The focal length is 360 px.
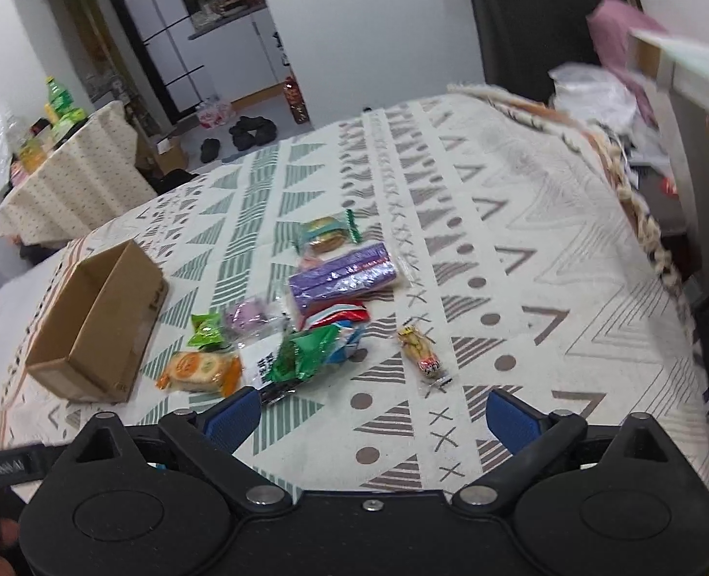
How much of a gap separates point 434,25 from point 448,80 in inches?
11.22

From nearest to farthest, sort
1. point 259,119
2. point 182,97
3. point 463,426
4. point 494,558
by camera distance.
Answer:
1. point 494,558
2. point 463,426
3. point 259,119
4. point 182,97

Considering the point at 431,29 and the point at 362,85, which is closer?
the point at 431,29

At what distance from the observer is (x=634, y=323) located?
23.7 cm

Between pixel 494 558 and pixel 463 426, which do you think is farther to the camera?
pixel 463 426

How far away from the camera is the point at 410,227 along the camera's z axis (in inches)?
16.32

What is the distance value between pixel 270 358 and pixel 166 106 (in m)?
3.57

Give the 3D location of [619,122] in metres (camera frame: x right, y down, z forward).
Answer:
(0.423, -0.276, 0.425)

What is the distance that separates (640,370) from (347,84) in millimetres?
1588

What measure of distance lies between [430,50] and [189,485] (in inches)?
67.04

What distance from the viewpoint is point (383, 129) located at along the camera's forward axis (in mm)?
592

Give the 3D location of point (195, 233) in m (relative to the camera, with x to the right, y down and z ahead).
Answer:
(-0.274, -0.096, 0.578)

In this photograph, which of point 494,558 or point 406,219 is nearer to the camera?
point 494,558

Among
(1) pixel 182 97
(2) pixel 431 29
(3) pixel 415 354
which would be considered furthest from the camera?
(1) pixel 182 97

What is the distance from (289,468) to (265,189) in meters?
0.46

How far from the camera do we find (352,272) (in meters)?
0.35

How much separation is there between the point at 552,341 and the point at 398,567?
0.904 feet

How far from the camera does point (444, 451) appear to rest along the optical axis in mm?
244

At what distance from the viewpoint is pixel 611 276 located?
0.27 meters

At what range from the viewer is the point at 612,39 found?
41.0 centimetres

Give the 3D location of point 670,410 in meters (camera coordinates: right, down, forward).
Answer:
(0.241, 0.092, 0.186)

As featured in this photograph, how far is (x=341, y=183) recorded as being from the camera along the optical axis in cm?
51.6

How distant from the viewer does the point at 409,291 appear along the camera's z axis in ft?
1.16
